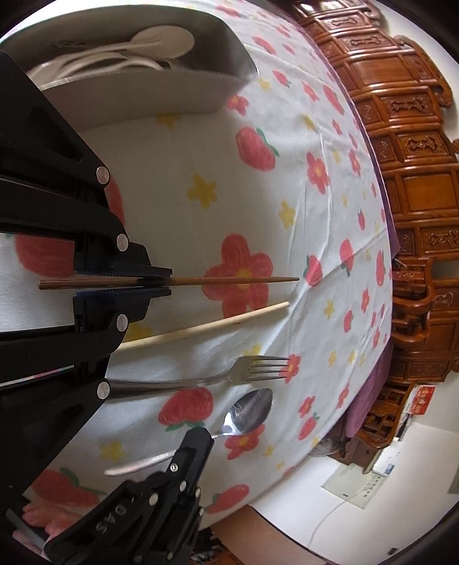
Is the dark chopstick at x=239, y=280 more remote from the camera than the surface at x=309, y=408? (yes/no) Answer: No
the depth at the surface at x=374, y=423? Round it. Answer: 78 centimetres
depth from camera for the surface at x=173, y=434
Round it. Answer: 15 centimetres
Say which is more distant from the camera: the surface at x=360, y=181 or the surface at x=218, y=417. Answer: The surface at x=360, y=181
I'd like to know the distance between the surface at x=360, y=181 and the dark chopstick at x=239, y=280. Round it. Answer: 35 centimetres
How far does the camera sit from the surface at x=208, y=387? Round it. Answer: 17 centimetres
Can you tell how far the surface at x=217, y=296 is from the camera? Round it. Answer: 16 centimetres
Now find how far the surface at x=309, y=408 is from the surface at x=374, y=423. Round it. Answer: 109 centimetres
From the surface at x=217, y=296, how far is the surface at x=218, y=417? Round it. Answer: 11 centimetres
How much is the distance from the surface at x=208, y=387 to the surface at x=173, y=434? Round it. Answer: 5 centimetres
